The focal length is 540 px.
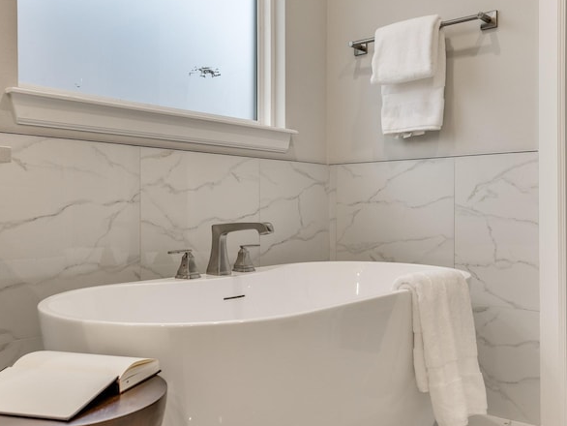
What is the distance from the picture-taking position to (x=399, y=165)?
2434 millimetres

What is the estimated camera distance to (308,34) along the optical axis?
2592 mm

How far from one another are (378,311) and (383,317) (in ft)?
0.09

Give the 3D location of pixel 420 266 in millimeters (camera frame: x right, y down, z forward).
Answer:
(519, 204, 2065)

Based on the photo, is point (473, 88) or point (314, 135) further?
point (314, 135)

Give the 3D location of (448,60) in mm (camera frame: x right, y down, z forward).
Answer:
(686, -634, 2271)

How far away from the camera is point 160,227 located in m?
1.95

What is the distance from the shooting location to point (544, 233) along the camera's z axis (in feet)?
6.66

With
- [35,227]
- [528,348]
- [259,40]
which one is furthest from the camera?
[259,40]

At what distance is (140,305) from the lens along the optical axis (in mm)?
1673

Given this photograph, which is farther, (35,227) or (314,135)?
(314,135)

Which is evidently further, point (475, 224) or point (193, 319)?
point (475, 224)

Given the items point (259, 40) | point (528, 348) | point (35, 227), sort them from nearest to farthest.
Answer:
point (35, 227) → point (528, 348) → point (259, 40)

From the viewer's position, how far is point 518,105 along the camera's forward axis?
2.09 m

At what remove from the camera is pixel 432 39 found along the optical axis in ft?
7.10

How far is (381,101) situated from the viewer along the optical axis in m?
2.48

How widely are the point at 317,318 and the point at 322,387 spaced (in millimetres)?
181

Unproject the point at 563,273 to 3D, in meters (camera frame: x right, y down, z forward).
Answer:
(1.03, 0.22, 2.01)

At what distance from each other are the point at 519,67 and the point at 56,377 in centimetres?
192

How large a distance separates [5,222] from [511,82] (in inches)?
72.4

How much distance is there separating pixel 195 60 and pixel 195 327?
1393 millimetres

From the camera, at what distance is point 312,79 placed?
8.59 feet

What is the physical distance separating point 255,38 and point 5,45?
119cm
